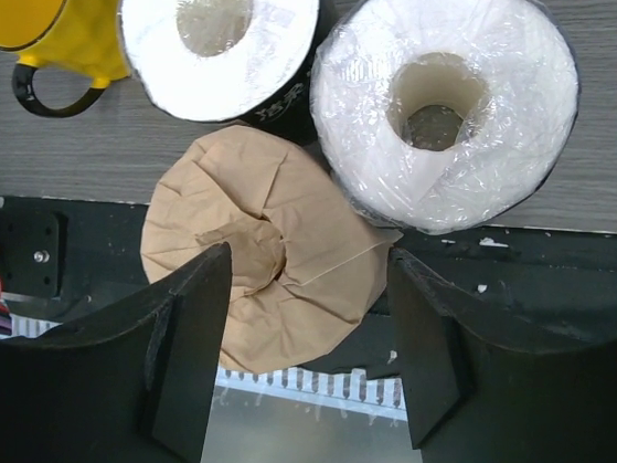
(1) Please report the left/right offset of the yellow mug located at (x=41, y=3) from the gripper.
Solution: Just about 0.192 meters left.
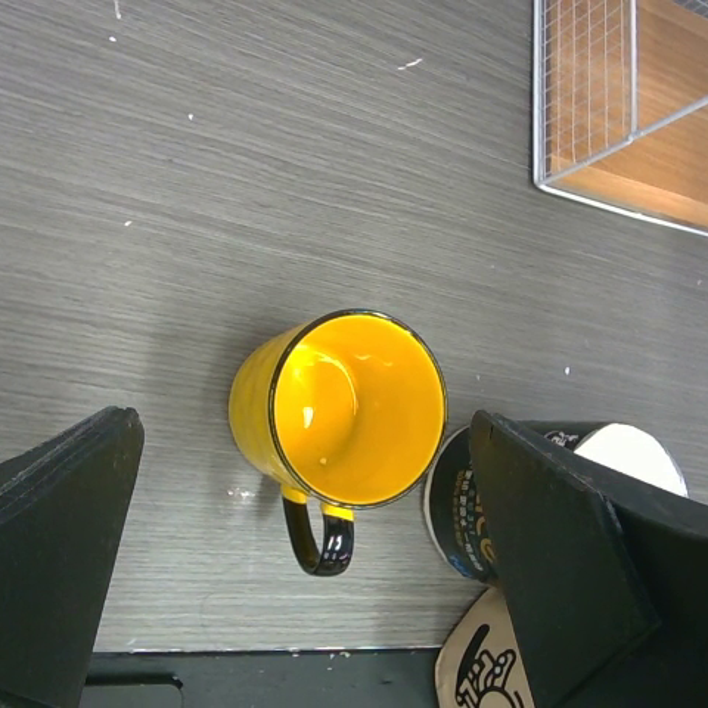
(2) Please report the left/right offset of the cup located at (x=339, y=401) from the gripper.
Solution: Just about 0.018 meters right.
